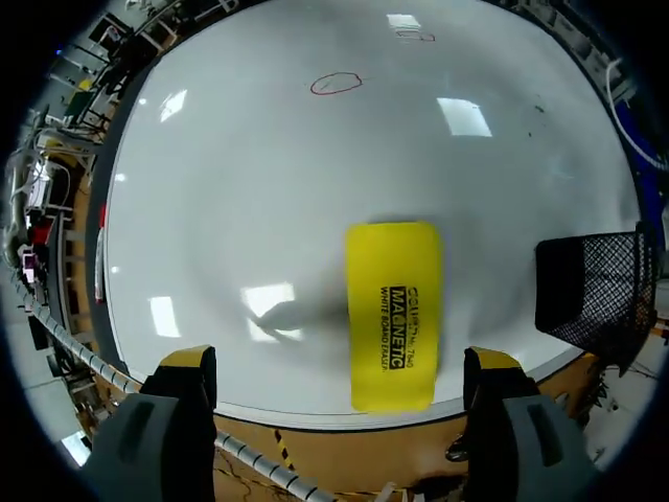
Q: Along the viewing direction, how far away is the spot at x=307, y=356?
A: 13.8 cm
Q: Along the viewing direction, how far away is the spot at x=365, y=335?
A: 10.9 cm
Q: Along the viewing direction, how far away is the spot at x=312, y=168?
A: 14.1 cm
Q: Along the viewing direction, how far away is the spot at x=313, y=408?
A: 13.7 cm
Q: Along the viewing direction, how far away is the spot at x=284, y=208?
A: 14.2 cm
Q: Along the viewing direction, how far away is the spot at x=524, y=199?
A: 12.1 cm
